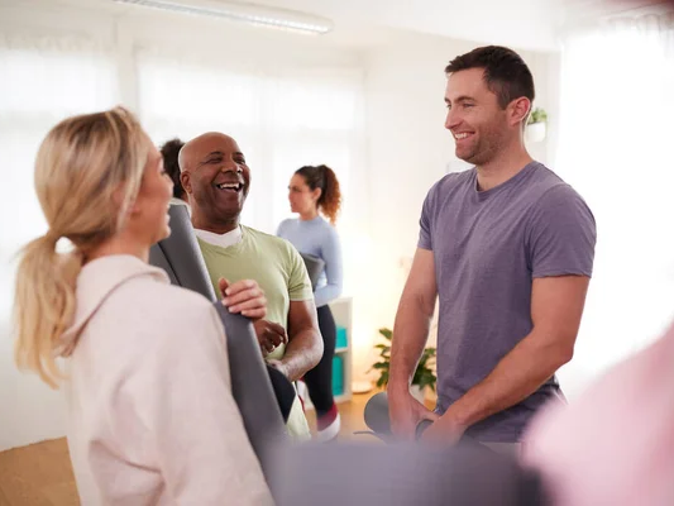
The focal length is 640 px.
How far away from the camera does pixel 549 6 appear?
23 centimetres

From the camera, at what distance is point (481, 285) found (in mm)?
1424

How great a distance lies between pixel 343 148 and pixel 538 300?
13.0 feet

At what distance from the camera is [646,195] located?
3071 millimetres

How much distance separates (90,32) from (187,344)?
12.5ft

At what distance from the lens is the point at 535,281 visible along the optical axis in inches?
52.8

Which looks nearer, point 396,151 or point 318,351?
point 318,351

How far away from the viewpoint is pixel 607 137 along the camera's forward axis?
3.29 meters

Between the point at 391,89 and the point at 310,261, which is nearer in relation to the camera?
the point at 310,261

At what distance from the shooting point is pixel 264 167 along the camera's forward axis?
475 cm

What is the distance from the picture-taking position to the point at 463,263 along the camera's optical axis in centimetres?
148

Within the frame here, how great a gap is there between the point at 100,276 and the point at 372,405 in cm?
54

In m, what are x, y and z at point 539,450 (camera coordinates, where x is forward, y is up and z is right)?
(0.24, -0.07, 0.08)

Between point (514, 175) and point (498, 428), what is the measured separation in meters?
0.58

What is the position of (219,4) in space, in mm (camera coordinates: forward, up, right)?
(3106, 1195, -565)

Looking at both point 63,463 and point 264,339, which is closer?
point 264,339

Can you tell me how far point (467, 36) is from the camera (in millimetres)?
3331

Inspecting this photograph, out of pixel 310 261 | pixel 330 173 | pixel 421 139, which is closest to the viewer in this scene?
pixel 310 261

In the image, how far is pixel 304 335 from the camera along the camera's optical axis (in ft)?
5.47

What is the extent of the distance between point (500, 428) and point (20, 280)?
100cm

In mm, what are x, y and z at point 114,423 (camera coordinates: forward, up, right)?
(792, -208, -272)

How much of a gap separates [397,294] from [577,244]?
3.75 m

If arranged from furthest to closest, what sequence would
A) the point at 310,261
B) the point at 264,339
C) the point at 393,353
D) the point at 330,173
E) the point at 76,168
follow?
1. the point at 330,173
2. the point at 310,261
3. the point at 393,353
4. the point at 264,339
5. the point at 76,168
